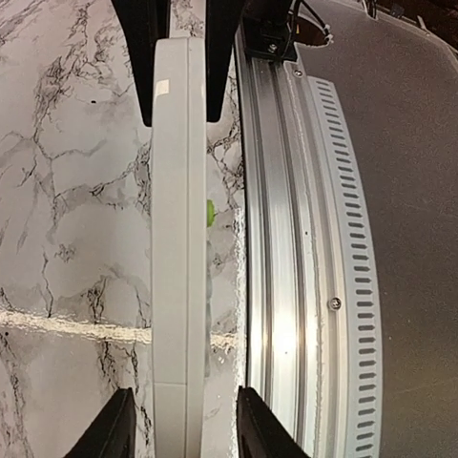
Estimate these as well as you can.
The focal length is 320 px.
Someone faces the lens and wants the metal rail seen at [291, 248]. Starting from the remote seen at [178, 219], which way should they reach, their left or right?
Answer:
Left.
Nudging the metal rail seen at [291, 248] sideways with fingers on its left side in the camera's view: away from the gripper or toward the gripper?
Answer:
Away from the gripper.
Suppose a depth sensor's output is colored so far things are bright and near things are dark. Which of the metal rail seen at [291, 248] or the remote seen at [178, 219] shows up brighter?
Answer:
The metal rail.
